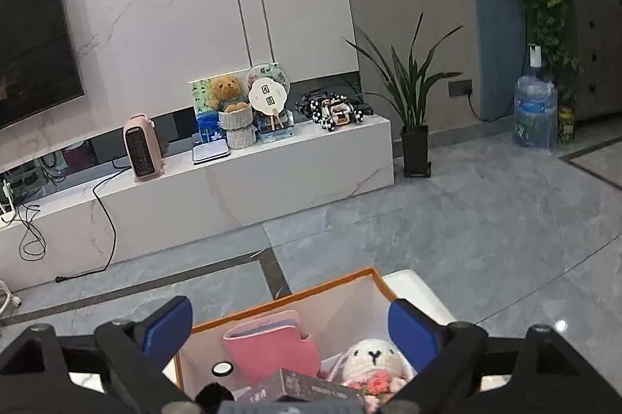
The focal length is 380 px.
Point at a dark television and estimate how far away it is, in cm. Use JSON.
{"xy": [5, 35], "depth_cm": 105.2}
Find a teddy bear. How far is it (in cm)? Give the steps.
Position in the image: (227, 98)
Opposite edges: (210, 98), (242, 89)
Size in the image = sqrt((242 - 210)**2 + (98 - 89)**2) = 33 px
True size ~ 13.5 cm
Depth = focal length * true size / size in the image = 380 * 13.5 / 33 = 155.5 cm
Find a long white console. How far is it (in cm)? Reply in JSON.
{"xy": [313, 168], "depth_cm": 151.5}
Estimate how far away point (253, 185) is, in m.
1.478
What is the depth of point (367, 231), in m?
1.369
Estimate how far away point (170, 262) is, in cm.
141.3
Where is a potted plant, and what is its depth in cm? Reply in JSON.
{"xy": [407, 82], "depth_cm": 153.2}
